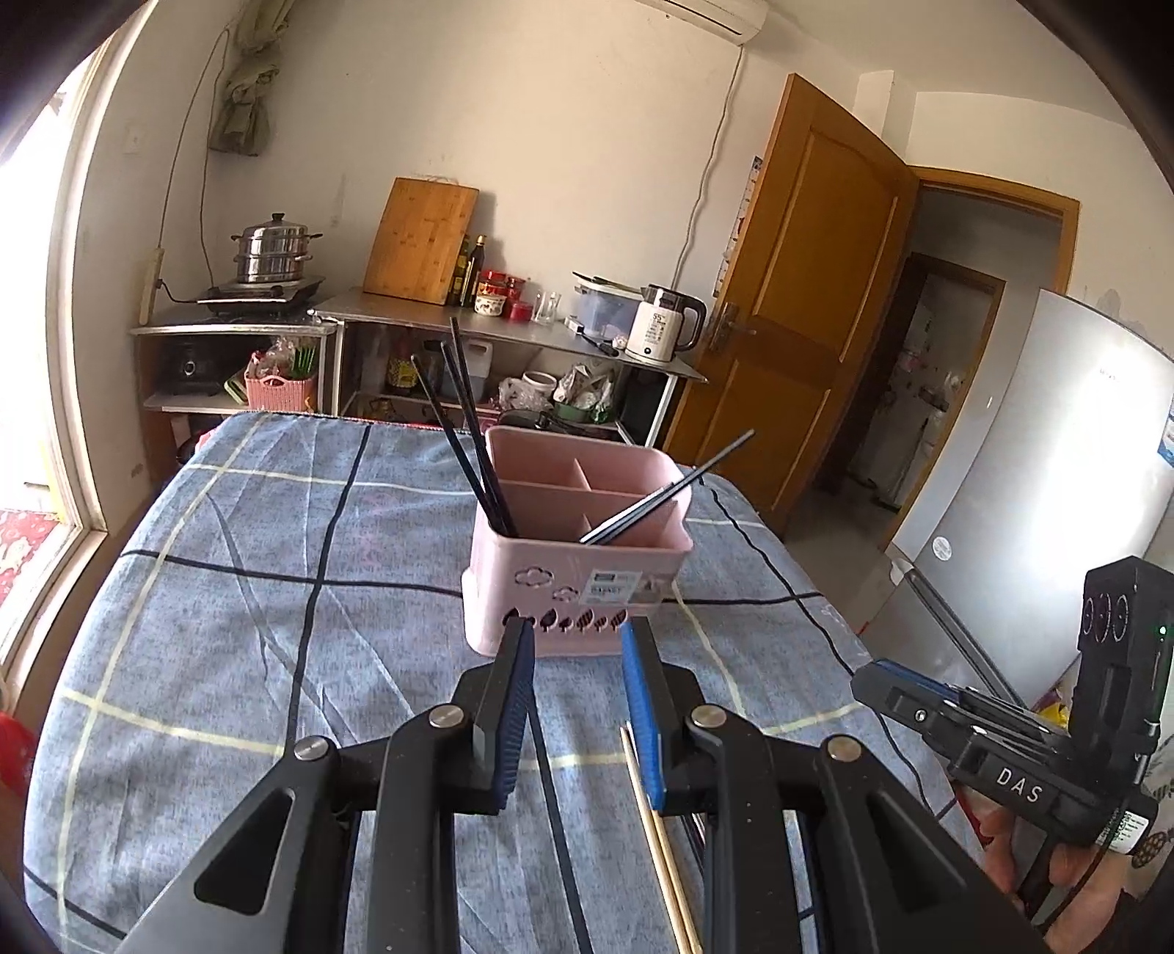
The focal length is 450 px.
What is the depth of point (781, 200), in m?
1.148
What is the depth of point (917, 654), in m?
0.795
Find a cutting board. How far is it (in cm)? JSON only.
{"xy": [425, 216], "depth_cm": 123.0}
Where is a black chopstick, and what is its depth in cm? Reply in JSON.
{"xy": [486, 472], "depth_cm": 26.8}
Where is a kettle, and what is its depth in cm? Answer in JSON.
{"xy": [658, 326], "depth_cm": 125.6}
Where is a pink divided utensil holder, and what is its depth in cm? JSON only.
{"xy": [556, 468], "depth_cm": 35.0}
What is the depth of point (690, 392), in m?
1.517
